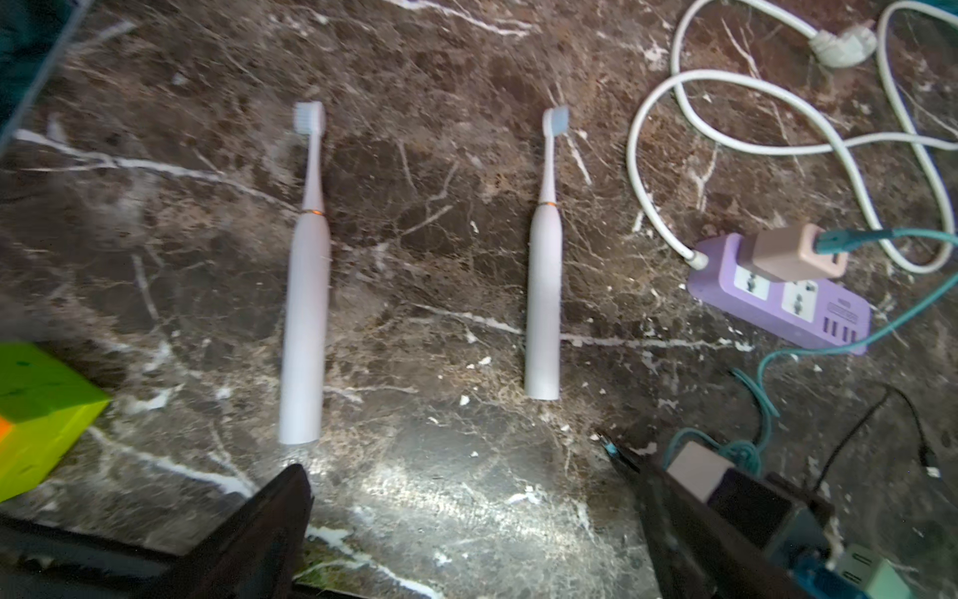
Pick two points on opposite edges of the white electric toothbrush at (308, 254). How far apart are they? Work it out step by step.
True size ≈ 20.9 cm
Edge pixels: (299, 443), (316, 102)
Size in pixels = sqrt((316 - 299)^2 + (443 - 102)^2) = 341 px
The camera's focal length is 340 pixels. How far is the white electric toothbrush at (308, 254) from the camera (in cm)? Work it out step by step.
Depth = focal length * true size / size in pixels = 340 * 20.9 / 341 = 20.8 cm
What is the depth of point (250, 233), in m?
0.228
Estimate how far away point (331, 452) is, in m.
0.225
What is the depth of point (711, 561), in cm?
6.7
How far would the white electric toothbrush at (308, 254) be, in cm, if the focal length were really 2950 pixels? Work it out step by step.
Depth = focal length * true size / size in pixels = 2950 * 20.9 / 341 = 180.8 cm
